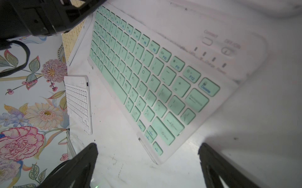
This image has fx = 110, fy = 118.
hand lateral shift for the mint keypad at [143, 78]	6mm left
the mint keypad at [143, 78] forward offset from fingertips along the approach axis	65mm
